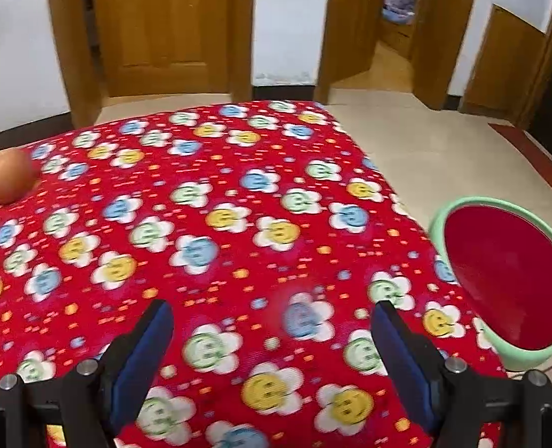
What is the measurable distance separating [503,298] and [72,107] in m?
1.850

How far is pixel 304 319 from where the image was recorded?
0.220 metres

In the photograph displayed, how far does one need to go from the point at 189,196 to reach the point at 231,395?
0.191 m

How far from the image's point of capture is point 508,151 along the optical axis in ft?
5.272

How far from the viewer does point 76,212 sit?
273mm

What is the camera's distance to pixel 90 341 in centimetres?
18.9

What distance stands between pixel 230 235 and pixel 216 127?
18.7cm

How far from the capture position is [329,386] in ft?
0.601

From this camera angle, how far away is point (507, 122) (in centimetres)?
196.4

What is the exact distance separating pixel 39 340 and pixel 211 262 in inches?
6.43

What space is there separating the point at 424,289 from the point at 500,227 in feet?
0.841

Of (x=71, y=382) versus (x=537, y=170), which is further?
(x=537, y=170)

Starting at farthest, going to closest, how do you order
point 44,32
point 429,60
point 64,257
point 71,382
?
point 429,60, point 44,32, point 64,257, point 71,382

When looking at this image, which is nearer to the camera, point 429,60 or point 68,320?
point 68,320

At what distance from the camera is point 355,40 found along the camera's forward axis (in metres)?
1.837

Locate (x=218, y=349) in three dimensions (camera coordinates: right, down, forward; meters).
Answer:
(-0.040, 0.087, 0.198)

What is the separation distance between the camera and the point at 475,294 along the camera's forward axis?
1.513ft

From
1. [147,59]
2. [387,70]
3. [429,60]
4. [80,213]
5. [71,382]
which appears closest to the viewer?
[71,382]

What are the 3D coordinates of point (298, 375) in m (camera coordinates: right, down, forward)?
(0.015, 0.101, 0.190)

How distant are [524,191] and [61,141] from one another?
1.962 metres

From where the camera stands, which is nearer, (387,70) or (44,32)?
(44,32)

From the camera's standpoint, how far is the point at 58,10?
890 millimetres

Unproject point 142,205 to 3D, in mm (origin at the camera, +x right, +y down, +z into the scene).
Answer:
(-133, -18, 286)
